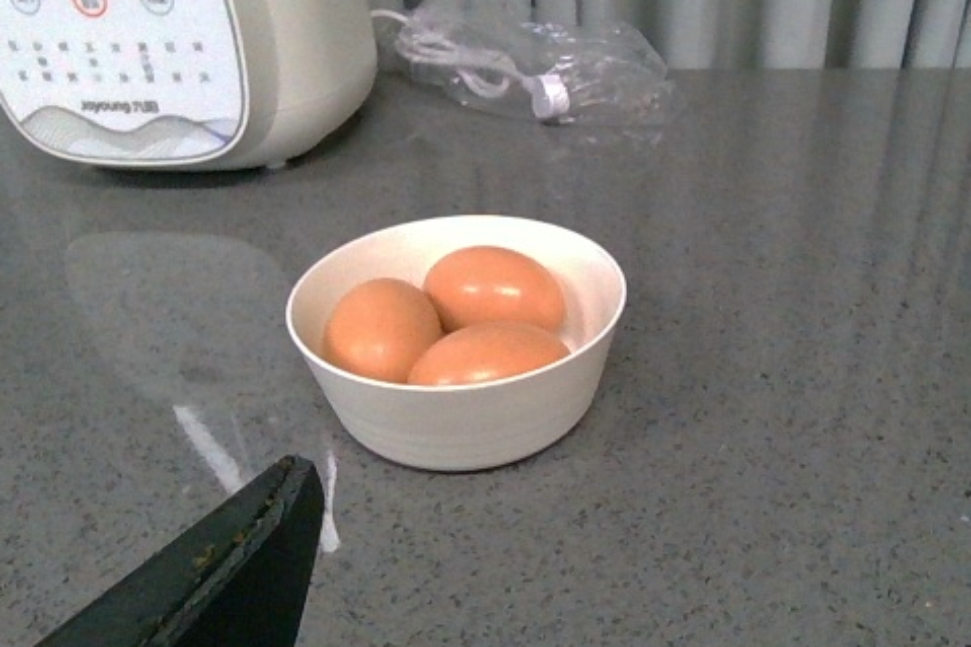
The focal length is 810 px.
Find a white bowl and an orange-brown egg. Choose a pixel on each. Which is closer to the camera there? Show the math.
White bowl: at (483, 424), depth ~ 24.8 cm
Orange-brown egg: at (479, 282), depth ~ 30.2 cm
Comparison: 24.8 < 30.2
Answer: white bowl
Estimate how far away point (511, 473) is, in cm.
27.0
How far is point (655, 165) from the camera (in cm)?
51.0
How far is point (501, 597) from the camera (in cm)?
22.7
